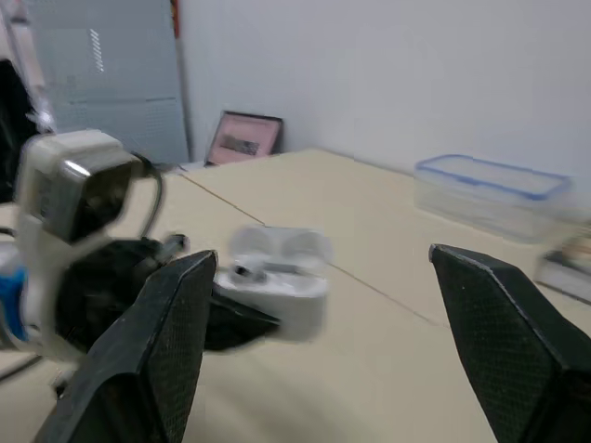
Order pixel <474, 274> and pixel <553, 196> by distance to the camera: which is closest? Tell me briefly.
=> Pixel <474, 274>, by the look of it.
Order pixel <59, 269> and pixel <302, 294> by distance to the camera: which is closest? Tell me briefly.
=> Pixel <302, 294>, by the look of it.
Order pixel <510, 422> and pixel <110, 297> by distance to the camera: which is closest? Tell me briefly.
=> Pixel <510, 422>, by the look of it.
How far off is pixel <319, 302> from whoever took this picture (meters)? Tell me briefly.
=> Roughly 0.153 m.
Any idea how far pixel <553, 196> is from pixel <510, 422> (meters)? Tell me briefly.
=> Approximately 0.584 m.
